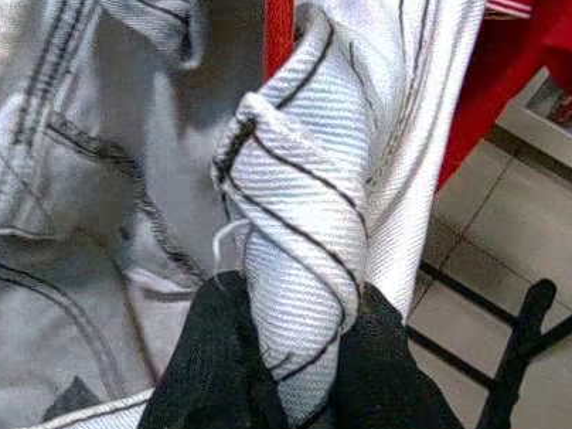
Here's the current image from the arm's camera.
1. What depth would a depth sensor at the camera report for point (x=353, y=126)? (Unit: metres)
0.068
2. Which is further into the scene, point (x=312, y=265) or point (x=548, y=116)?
point (x=548, y=116)
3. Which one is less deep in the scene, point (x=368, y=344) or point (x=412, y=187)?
point (x=368, y=344)
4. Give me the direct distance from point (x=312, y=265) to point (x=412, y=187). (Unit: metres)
0.064
